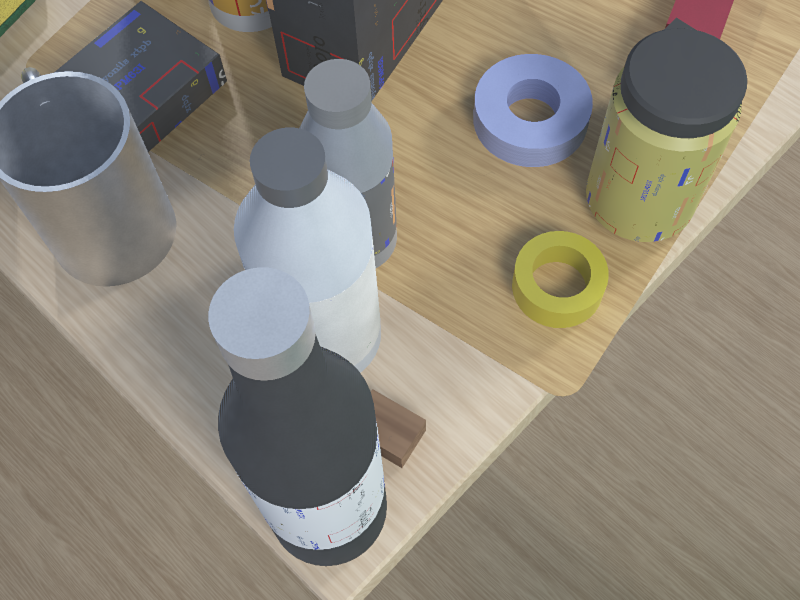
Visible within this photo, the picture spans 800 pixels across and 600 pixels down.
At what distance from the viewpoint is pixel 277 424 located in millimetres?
329

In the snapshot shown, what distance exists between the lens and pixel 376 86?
60.0 cm

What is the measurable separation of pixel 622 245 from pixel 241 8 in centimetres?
28.0

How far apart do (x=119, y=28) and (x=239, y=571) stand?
967mm

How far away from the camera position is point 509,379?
1.714 ft

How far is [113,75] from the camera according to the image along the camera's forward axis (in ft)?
1.918

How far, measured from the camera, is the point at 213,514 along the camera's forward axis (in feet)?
4.681

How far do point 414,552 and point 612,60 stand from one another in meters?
0.942

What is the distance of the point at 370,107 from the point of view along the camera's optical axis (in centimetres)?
44.7

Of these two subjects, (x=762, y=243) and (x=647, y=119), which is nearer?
(x=647, y=119)

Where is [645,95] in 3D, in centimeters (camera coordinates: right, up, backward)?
(11.7, 9.7, -46.1)

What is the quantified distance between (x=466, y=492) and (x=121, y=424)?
21.17 inches

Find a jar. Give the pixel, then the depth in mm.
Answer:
(664, 133), 465 mm

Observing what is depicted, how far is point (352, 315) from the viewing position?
0.461 meters

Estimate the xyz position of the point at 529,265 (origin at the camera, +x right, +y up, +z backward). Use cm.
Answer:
(7.1, 1.9, -53.1)

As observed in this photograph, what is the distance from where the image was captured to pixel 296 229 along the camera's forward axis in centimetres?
40.0

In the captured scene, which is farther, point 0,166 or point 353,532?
point 0,166

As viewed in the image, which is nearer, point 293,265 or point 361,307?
point 293,265
